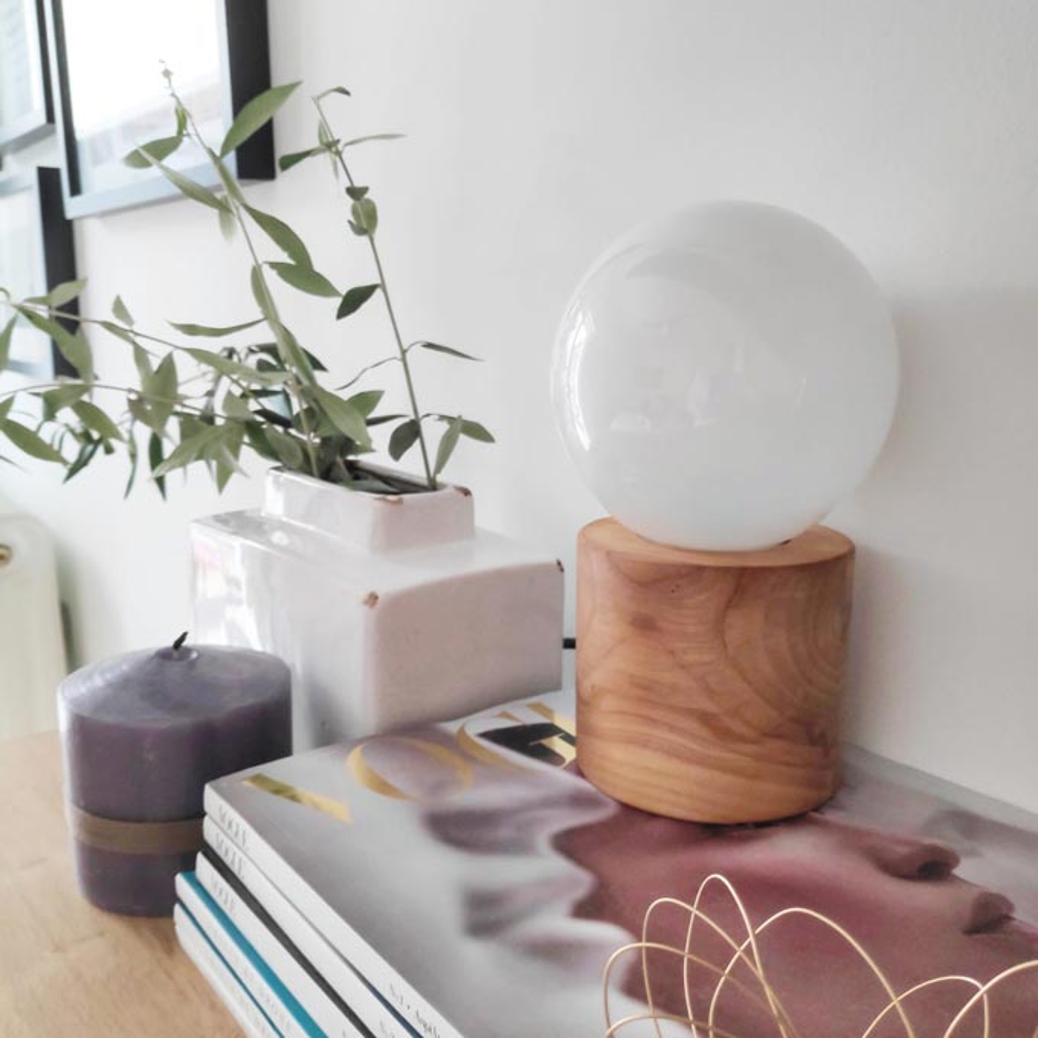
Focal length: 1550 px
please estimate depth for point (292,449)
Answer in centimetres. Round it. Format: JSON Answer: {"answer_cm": 69}
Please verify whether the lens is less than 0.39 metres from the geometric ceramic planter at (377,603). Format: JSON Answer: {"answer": false}
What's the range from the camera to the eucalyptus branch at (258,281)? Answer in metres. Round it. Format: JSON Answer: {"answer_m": 0.63}
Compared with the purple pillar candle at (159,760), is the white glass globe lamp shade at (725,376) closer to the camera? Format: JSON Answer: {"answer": true}
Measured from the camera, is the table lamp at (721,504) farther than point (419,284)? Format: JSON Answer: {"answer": false}
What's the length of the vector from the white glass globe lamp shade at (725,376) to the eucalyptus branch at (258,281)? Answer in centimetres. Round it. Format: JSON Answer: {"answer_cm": 24}
